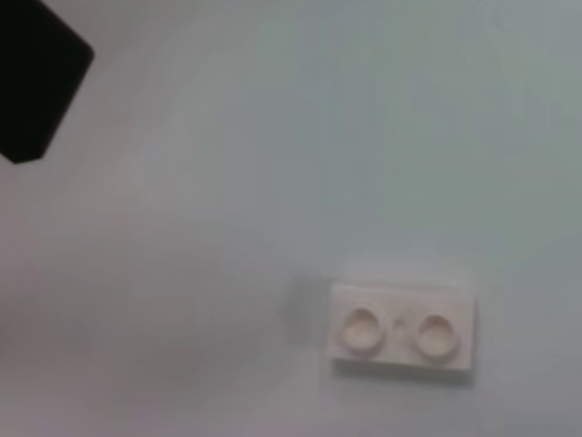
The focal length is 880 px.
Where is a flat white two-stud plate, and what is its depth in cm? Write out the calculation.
Location: (404, 328)
Edge pixels: (328, 328), (475, 338)
Size in the image = √((475 - 328)² + (338 - 328)²) = 147 px
Actual size ≈ 3.2 cm
Distance = focal length × actual size / size in the image = 880 × 3.2 / 147 = 19.2 cm
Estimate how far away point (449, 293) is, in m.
0.19
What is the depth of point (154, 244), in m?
0.20
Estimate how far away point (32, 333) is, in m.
0.20
